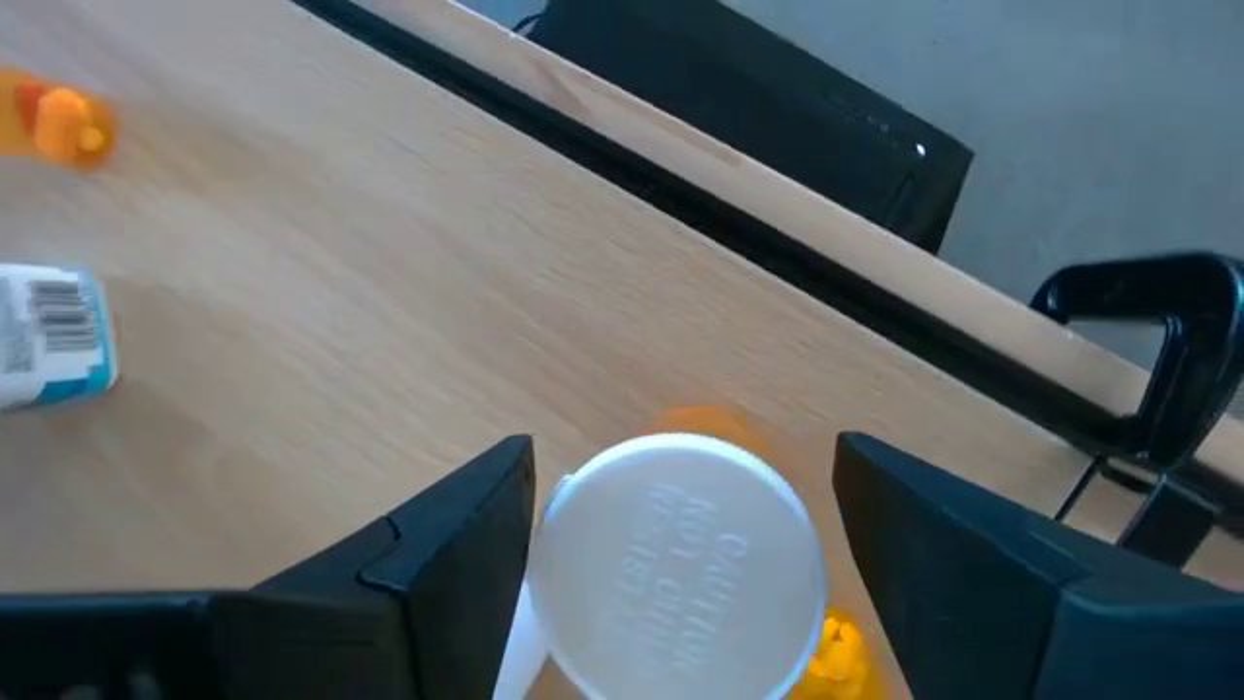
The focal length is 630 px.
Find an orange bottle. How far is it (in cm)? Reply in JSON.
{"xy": [59, 125], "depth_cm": 16.9}
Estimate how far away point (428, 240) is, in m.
0.168
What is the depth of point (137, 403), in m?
0.184
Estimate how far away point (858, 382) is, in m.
0.152
